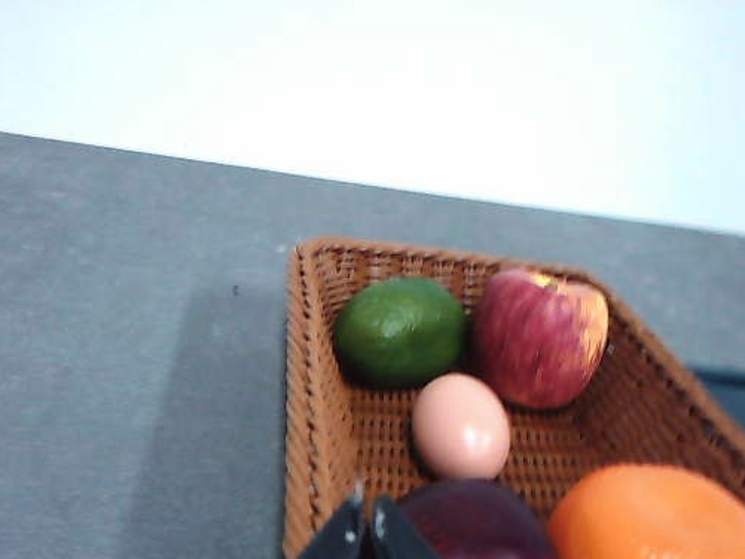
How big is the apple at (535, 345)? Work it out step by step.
Real size ~ 7.1 cm
Opposite edges: (522, 405), (552, 276)
Size in pixels = sqrt((552 - 522)**2 + (405 - 276)**2) = 132 px
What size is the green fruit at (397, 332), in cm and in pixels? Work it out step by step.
Real size ~ 7.0 cm
Opposite edges: (335, 332), (464, 332)
Size in pixels = 464 - 335 = 129 px
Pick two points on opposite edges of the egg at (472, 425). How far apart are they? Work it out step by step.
Real size ~ 4.2 cm
Opposite edges: (412, 425), (507, 425)
Size in pixels = 507 - 412 = 95 px
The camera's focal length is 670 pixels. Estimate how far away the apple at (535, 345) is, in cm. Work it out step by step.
Depth = focal length * real size / size in pixels = 670 * 7.1 / 132 = 36.0 cm
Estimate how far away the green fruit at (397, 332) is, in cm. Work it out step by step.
Depth = focal length * real size / size in pixels = 670 * 7.0 / 129 = 36.4 cm
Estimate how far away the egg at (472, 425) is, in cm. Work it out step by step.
Depth = focal length * real size / size in pixels = 670 * 4.2 / 95 = 29.6 cm
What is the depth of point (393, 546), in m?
0.104
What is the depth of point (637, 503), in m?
0.235
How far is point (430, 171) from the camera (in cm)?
72.5
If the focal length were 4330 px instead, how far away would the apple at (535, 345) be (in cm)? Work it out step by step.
Depth = focal length * real size / size in pixels = 4330 * 7.1 / 132 = 232.9 cm
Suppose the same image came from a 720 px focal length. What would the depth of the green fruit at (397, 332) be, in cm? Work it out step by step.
Depth = focal length * real size / size in pixels = 720 * 7.0 / 129 = 39.1 cm
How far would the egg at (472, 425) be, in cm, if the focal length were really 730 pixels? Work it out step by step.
Depth = focal length * real size / size in pixels = 730 * 4.2 / 95 = 32.3 cm
